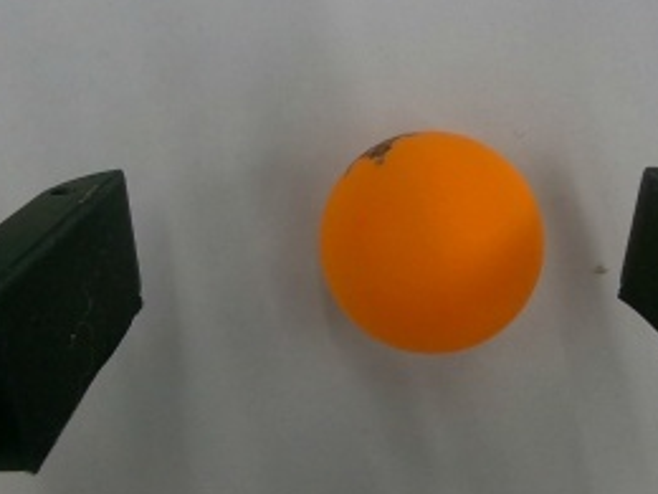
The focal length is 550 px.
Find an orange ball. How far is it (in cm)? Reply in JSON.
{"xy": [431, 244], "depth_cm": 8.7}
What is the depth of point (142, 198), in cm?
12.6
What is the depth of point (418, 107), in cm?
12.2
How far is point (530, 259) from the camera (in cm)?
9.3
